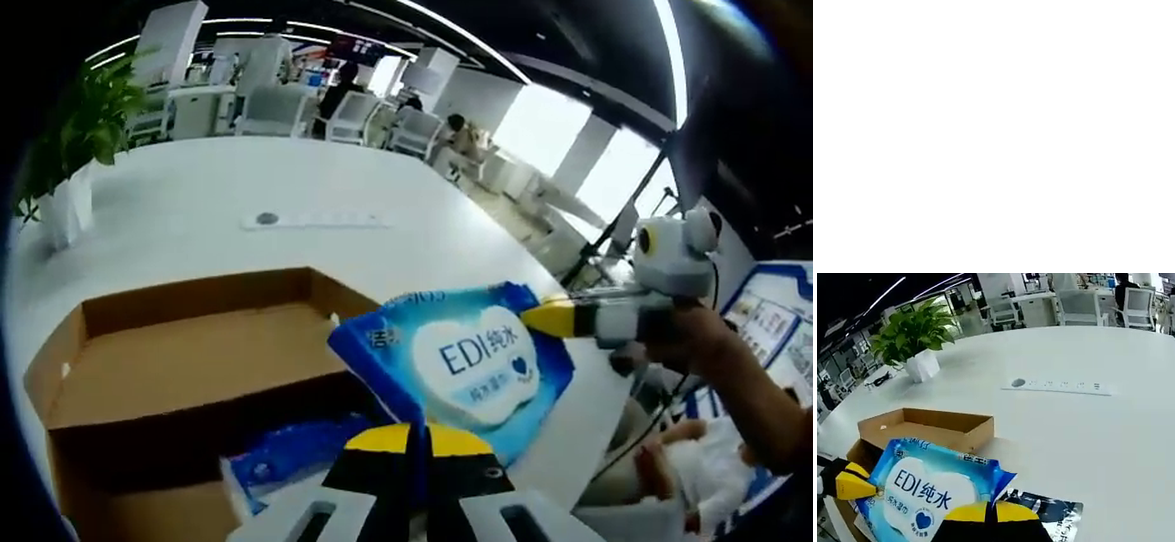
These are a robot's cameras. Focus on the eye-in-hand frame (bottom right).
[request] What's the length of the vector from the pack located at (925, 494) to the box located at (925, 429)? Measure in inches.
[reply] 11.7 in
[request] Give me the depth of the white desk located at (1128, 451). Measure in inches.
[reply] 9.5 in
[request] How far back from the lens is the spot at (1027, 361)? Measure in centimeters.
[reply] 60.0 cm
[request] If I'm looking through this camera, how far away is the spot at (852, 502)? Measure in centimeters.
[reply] 26.8 cm
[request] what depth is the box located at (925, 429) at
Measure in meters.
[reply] 0.410 m
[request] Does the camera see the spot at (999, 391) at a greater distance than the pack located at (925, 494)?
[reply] yep
